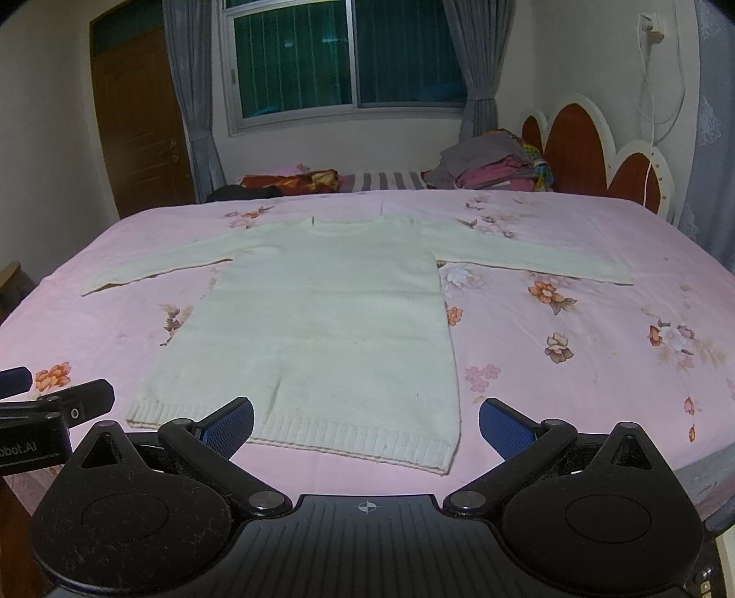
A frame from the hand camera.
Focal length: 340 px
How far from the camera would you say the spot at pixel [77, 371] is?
35.3 cm

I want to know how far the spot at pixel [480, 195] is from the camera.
82.9 cm

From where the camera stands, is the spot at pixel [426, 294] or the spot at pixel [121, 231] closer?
the spot at pixel [426, 294]

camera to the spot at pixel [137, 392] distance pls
32.5 cm

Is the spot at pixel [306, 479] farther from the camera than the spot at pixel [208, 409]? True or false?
false

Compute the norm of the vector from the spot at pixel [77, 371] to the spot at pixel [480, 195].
94.2 cm

